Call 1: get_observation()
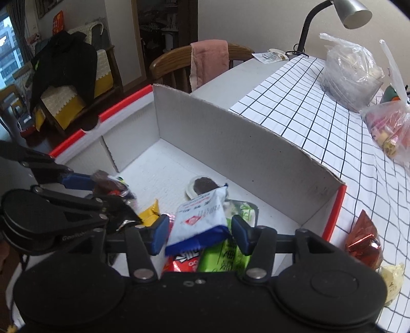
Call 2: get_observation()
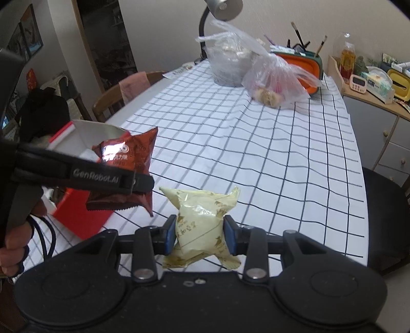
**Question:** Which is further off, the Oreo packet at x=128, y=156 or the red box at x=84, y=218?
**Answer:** red box

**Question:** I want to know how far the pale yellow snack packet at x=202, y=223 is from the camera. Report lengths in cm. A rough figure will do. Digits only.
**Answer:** 13

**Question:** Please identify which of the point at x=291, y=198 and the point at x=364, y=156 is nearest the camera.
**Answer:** point at x=291, y=198

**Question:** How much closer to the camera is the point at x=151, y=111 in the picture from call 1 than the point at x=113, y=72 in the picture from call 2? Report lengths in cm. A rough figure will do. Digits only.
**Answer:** 264

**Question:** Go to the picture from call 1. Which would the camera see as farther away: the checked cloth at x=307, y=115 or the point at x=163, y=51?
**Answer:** point at x=163, y=51

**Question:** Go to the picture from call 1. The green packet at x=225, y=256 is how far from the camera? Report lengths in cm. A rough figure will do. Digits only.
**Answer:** 13

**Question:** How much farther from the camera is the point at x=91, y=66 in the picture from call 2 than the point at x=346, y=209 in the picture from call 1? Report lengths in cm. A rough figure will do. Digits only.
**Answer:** 147

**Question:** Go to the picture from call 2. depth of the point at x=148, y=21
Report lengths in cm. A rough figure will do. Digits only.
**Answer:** 90

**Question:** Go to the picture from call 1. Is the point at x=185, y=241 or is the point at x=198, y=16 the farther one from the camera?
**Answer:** point at x=198, y=16

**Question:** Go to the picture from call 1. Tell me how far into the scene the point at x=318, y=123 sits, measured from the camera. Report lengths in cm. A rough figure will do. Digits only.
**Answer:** 38

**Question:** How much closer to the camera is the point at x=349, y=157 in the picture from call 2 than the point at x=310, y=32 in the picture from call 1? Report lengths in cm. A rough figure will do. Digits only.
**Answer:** 24

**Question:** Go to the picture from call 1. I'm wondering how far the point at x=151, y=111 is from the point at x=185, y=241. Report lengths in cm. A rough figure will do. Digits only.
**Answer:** 22

